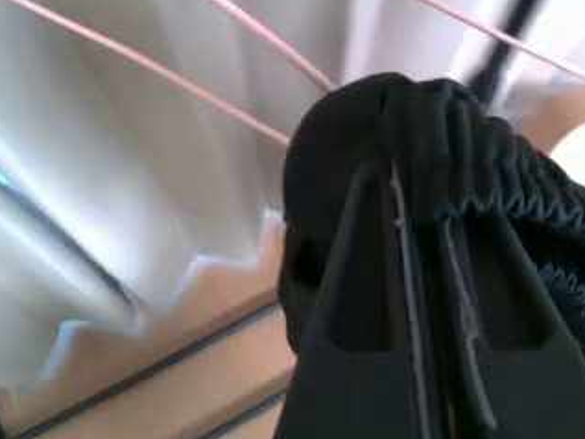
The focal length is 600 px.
The photo places point (255, 166) at a depth of 41.0 inches.
The range from the camera to point (148, 146) is 32.0 inches.
Looking through the camera, point (392, 11) is about 33.0 inches away.
In this image, the depth of point (19, 308) is roughly 42.1 inches.
From the lens, point (50, 23) is about 22.2 inches away.
Depth-wise, of point (135, 347) and point (35, 2), the nearer is point (35, 2).
Point (35, 2) and point (19, 308) sit about 26.5 inches from each other.
